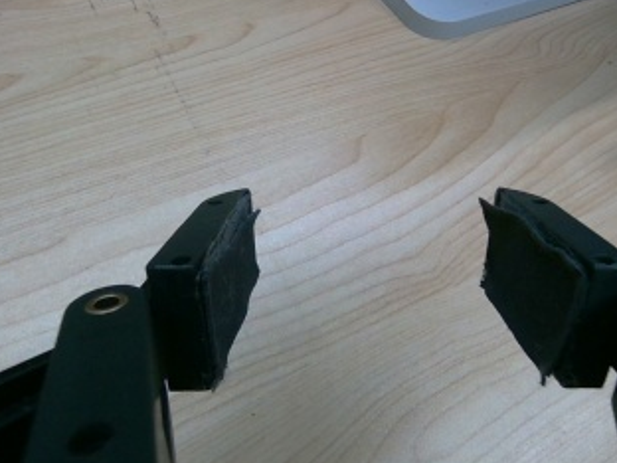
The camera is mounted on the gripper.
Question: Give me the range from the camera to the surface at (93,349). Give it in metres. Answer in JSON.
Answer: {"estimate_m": 0.065}

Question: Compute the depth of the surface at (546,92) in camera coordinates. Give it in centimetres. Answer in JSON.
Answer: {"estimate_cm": 23.7}

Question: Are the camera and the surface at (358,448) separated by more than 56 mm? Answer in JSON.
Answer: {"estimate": true}

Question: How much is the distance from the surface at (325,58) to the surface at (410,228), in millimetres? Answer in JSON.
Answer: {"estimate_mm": 111}

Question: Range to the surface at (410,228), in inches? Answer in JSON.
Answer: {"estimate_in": 7.2}

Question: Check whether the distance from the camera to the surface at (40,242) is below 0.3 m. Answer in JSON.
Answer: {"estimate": true}

